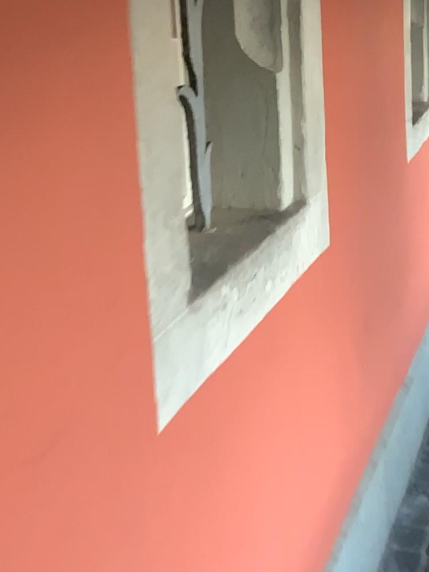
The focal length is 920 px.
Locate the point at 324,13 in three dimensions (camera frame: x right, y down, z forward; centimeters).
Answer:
(22, -54, 180)

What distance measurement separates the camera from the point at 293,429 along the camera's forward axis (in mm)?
1706

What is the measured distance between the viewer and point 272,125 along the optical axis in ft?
5.41

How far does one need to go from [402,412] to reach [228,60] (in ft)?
4.80

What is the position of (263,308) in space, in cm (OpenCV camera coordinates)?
(8, 4, 156)

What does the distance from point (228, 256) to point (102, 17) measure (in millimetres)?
583

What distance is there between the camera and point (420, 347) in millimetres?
3045

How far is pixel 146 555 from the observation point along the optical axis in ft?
3.61

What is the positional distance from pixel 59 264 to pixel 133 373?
0.71 feet

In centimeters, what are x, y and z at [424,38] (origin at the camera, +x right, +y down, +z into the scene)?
(76, -90, 328)

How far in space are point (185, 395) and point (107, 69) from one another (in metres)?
0.46

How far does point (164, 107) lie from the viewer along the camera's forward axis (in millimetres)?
1057

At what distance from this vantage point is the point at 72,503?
36.3 inches

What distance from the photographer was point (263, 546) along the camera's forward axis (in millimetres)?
1548

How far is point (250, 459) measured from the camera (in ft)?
4.88

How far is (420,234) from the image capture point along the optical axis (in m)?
3.04
